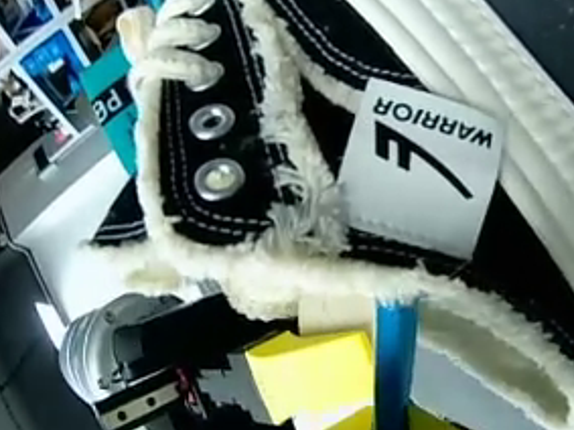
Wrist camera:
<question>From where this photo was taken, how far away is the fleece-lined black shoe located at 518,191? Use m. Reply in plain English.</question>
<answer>Looking through the camera, the fleece-lined black shoe located at 518,191 is about 0.091 m away.</answer>
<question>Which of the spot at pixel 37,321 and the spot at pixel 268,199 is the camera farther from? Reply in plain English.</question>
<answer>Between the spot at pixel 37,321 and the spot at pixel 268,199, the more distant from the lens is the spot at pixel 37,321.</answer>
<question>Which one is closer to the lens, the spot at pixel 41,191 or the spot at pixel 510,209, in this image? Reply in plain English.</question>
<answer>Comparing the spot at pixel 41,191 with the spot at pixel 510,209, the nearer to the camera is the spot at pixel 510,209.</answer>
